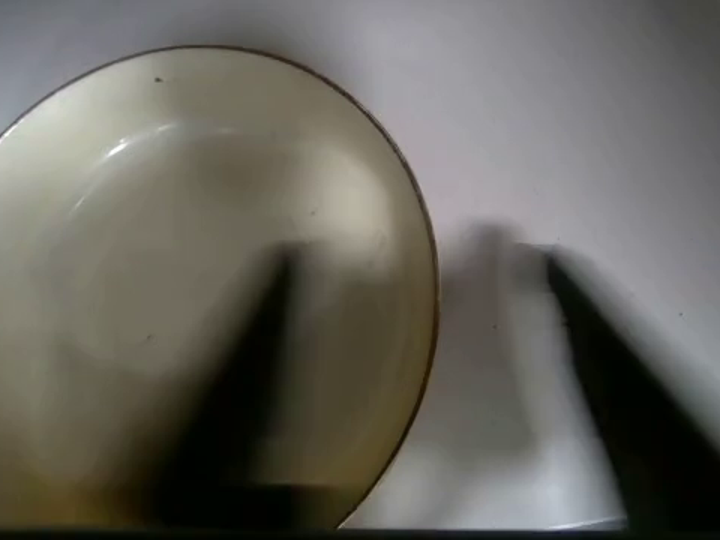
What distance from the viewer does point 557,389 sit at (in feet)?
0.48

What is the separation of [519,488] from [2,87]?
25.4 centimetres

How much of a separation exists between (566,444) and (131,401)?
0.13 meters

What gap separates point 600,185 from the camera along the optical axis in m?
0.16

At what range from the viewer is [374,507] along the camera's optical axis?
0.15 meters

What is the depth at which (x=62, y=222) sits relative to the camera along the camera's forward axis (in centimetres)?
15.9

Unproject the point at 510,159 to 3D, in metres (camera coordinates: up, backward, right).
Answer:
(0.037, -0.162, 0.050)

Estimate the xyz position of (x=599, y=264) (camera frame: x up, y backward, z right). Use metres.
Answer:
(0.002, -0.150, 0.075)

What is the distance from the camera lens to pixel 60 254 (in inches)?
6.23

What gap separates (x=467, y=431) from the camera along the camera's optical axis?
0.15 m

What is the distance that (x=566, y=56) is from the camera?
0.17 m

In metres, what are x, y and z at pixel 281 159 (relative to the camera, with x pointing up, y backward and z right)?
(0.035, -0.155, -0.025)

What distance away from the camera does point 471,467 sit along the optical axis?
14.7 cm

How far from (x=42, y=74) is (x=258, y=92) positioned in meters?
0.12

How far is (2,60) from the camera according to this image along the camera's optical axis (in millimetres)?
217

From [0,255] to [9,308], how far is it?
0.052 feet

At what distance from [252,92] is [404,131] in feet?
0.17

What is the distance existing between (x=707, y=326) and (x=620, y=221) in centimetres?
4.0
